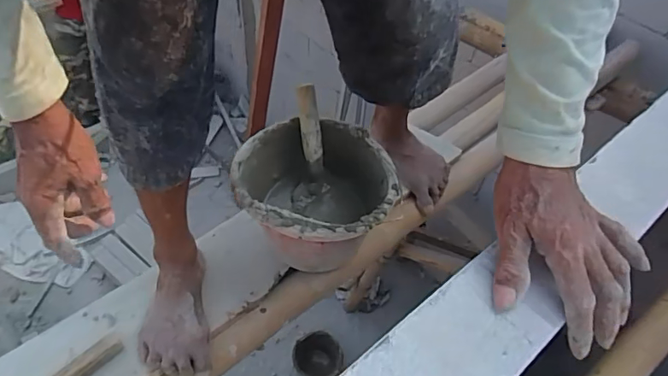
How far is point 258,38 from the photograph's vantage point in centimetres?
241.6

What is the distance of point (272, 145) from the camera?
804mm

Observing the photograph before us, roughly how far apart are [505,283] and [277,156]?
53.2 cm

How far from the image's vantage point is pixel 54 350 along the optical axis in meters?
0.71

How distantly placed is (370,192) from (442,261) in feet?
5.02

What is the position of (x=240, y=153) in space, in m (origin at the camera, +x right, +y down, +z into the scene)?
(-0.145, -0.054, 0.745)

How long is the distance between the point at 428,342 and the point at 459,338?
0.02 metres

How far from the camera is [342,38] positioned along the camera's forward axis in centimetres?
69.6

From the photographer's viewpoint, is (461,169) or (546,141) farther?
(461,169)

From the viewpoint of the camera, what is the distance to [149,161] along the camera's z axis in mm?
561

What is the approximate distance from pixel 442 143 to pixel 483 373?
79.7cm

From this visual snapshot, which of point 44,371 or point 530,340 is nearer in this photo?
point 530,340

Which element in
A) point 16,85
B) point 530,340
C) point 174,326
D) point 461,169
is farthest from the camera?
point 461,169

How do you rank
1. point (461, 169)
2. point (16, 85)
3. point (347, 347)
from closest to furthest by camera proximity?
point (16, 85) → point (461, 169) → point (347, 347)

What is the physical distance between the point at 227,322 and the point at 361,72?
1.398ft

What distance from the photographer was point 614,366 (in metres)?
0.87

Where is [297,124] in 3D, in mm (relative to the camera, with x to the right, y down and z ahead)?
(-61, -107, 810)

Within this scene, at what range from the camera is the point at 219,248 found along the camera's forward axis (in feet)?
2.72

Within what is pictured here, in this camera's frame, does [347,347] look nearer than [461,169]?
No

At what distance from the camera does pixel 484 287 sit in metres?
0.36

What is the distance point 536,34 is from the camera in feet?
1.08

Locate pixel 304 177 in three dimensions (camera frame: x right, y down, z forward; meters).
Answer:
(-0.050, -0.018, 0.813)

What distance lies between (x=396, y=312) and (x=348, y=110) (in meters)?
1.26
